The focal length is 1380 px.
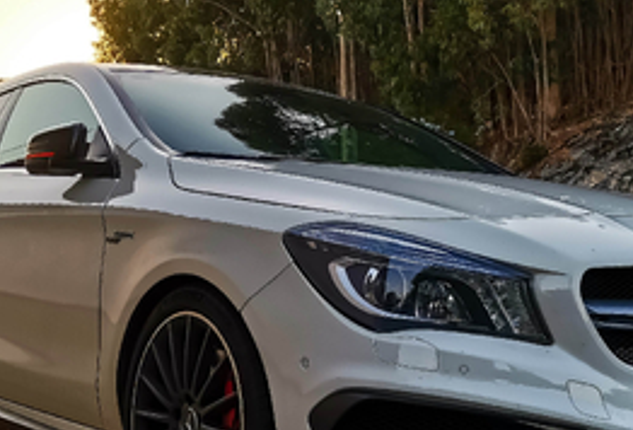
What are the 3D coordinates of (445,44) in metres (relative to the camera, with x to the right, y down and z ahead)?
(2.45, -3.22, 26.34)

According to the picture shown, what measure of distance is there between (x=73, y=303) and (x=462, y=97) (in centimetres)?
2510

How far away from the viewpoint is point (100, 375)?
4.04m

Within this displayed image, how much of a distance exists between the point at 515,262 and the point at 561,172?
19562 mm

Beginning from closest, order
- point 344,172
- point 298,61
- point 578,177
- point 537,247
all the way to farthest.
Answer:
1. point 537,247
2. point 344,172
3. point 578,177
4. point 298,61

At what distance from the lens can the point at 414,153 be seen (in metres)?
4.74

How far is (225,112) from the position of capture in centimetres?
452

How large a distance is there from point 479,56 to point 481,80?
120cm

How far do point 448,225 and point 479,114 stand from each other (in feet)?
82.8

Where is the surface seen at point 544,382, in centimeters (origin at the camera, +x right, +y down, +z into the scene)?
(53, 39, 315)

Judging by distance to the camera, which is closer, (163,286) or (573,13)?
(163,286)

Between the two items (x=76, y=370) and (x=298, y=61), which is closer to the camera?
(x=76, y=370)

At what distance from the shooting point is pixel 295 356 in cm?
328

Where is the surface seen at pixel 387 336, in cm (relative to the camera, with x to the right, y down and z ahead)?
(16, 28, 316)

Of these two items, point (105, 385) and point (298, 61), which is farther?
point (298, 61)

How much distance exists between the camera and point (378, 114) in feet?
16.9

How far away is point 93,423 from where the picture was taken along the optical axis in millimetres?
4105

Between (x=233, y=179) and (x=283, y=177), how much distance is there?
144mm

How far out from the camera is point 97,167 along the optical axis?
4176 millimetres

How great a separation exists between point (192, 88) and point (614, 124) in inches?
735

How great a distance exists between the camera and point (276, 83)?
16.6 feet

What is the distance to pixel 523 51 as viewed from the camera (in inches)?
1038

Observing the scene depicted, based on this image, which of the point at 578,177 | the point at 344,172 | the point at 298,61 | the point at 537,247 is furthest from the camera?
the point at 298,61
